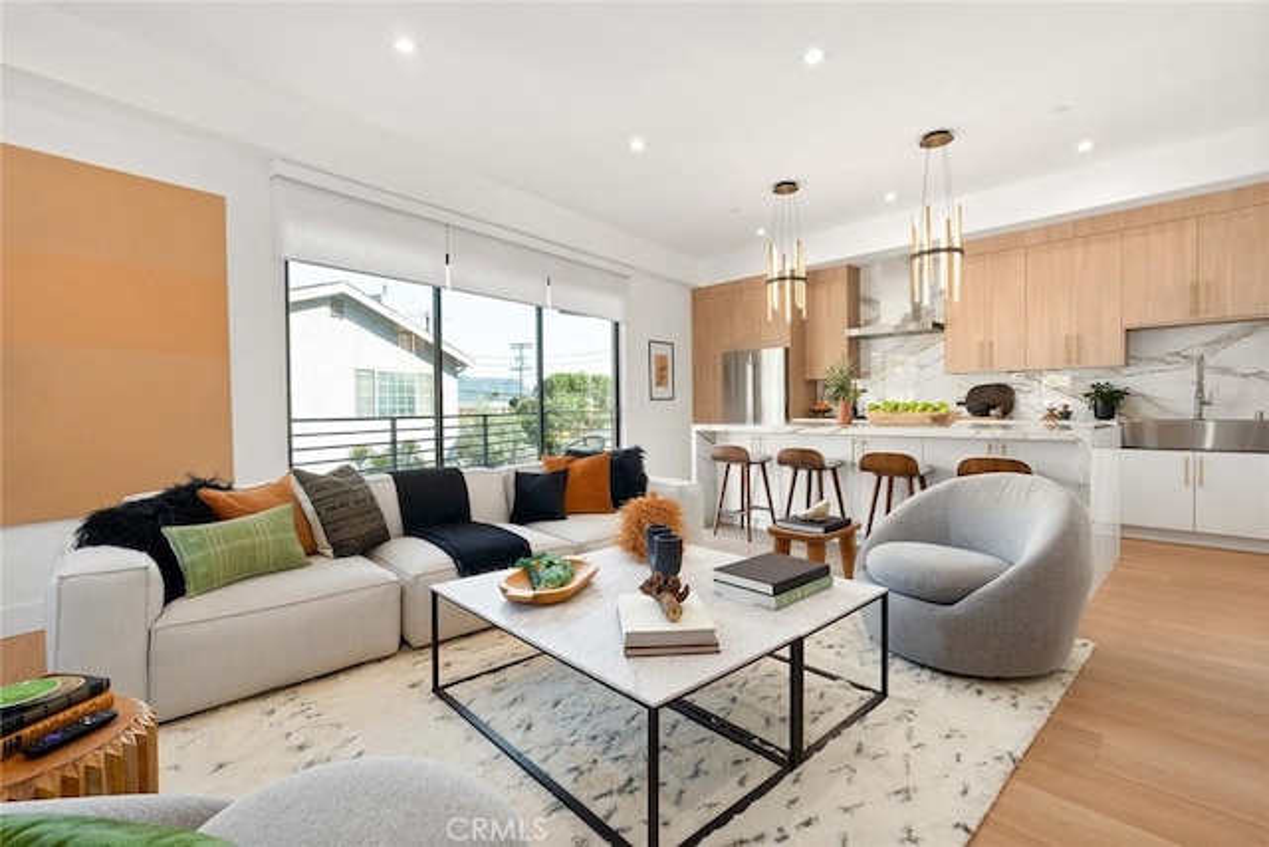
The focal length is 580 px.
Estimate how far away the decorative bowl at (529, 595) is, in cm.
202.6
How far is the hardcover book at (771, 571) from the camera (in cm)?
197.1
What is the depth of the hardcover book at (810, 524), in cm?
304.5
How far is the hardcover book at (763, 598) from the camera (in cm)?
191.6
